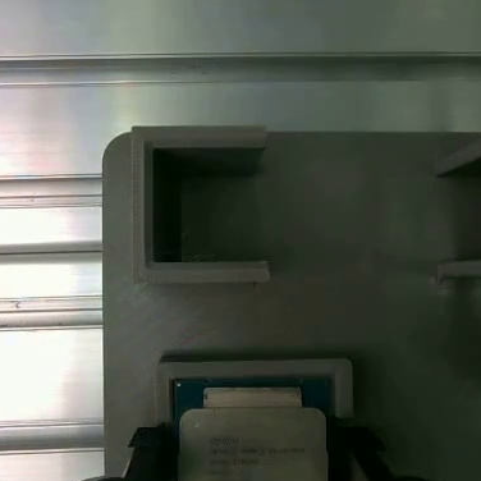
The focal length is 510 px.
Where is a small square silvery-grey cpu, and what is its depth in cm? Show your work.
Position in the image: (252, 466)
Opposite edges: (178, 476), (326, 473)
Size in pixels = sqrt((326 - 178)**2 + (476 - 473)**2) = 148 px
True size ~ 4.1 cm
Depth = focal length * true size / size in pixels = 510 * 4.1 / 148 = 14.1 cm
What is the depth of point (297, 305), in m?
0.16
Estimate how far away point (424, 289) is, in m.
0.16
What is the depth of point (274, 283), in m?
0.16
